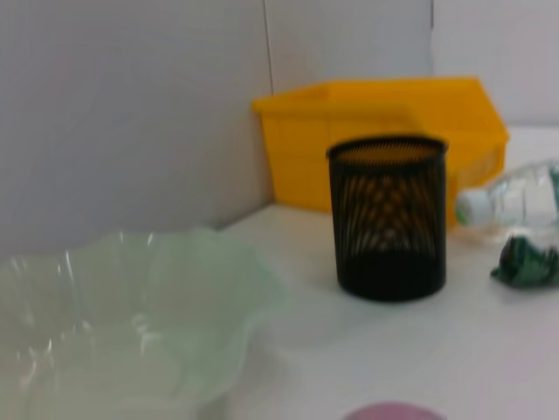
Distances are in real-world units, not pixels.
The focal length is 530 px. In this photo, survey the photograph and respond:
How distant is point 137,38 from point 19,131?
12.5 centimetres

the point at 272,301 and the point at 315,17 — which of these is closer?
the point at 272,301

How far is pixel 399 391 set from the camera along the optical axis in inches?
11.23

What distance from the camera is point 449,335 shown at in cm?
32.9

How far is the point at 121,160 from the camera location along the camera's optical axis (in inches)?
17.59

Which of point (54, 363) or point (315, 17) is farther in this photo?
point (315, 17)

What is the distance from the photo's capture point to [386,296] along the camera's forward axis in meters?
0.37

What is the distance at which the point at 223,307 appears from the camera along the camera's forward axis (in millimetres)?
358

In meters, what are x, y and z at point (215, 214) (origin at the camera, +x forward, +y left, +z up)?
(0.541, 0.059, -0.003)

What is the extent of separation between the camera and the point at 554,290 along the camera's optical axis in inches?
14.35

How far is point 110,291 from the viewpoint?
38.9 centimetres

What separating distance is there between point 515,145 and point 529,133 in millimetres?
74

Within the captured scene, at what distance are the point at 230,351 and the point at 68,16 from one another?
0.27 meters

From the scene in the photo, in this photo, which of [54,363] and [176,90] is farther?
[176,90]

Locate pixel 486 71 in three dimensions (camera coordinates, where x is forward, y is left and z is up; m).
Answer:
(0.848, -0.335, 0.223)

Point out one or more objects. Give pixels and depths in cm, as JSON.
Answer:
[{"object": "plate", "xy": [236, 289], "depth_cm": 35.4}, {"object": "pen holder", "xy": [388, 215], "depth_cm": 35.2}]

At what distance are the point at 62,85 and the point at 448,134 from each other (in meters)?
0.38

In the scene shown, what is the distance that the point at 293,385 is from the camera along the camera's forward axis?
0.30 metres
